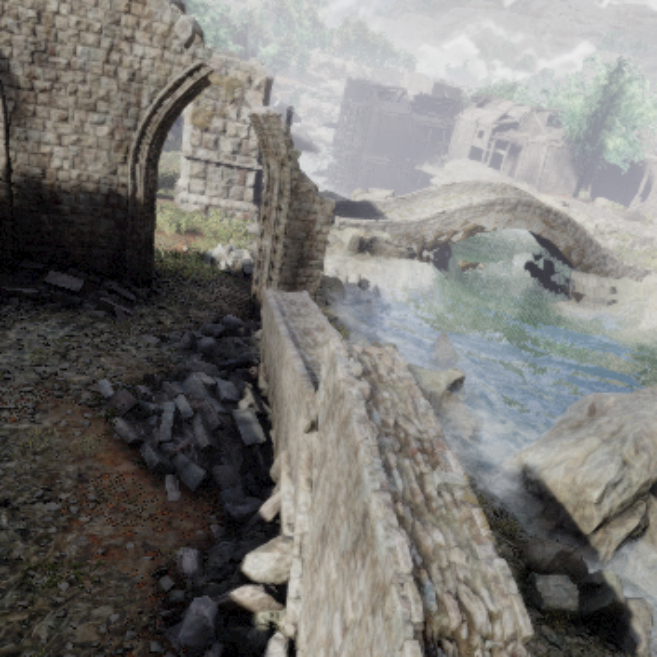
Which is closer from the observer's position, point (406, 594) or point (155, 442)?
point (406, 594)

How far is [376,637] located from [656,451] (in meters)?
10.1

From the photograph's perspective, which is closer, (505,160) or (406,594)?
(406,594)

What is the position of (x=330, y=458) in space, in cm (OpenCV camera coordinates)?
(5, 131, 601)

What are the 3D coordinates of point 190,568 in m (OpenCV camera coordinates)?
(-1.55, 2.83, 7.29)

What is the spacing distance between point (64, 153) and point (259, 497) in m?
9.45

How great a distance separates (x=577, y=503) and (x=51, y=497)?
8.76 metres

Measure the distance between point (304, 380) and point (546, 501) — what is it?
682cm

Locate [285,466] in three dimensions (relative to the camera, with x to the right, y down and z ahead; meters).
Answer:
(-0.51, 1.84, 8.06)

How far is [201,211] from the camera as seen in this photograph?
25.8 metres

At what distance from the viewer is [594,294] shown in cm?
3121

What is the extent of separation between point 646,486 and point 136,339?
1108cm

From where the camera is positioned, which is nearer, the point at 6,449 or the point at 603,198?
the point at 6,449

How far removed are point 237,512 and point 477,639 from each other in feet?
17.7

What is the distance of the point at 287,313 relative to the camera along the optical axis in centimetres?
1145

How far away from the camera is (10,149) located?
1412cm

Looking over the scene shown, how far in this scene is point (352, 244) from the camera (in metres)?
27.2

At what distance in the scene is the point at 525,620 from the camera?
797 cm

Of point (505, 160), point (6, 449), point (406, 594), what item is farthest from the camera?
point (505, 160)

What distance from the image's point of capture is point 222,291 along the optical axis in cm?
1805

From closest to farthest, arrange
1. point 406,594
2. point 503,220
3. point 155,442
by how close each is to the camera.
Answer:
point 406,594 < point 155,442 < point 503,220

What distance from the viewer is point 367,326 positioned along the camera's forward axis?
20727mm

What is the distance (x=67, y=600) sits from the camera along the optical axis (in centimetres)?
671
